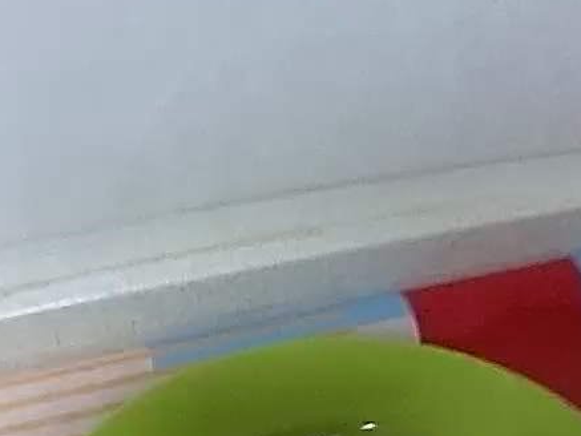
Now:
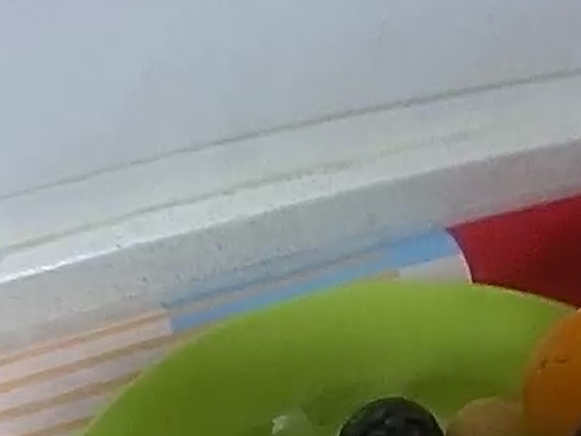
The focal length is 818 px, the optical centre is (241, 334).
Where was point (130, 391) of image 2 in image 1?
[115, 418]
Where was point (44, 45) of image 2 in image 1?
[59, 119]
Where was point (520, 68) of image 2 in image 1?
[481, 151]
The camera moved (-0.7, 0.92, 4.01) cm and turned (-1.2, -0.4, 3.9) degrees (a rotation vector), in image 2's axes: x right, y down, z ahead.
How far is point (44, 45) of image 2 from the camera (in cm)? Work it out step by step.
In image 1: (59, 119)
Lens distortion: too large to triangulate
Depth ≈ 21.2 cm
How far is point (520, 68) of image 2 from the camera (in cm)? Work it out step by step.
In image 1: (481, 151)
Lens distortion: too large to triangulate
Depth ≈ 27.2 cm
